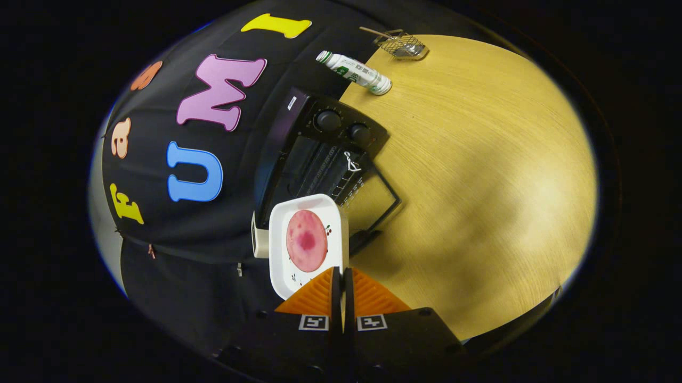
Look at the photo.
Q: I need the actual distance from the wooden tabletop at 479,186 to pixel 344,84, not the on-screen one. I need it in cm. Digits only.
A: 67.8
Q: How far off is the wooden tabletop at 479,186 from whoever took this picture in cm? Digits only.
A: 19.0
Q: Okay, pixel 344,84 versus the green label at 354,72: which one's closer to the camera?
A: green label at 354,72
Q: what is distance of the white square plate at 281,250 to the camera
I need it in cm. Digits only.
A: 22.0
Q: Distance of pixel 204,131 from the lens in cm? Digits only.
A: 45.7
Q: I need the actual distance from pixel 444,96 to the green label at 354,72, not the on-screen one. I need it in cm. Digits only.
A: 19.5
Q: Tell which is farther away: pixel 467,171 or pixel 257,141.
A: pixel 257,141
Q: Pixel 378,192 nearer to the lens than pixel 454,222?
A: Nope.
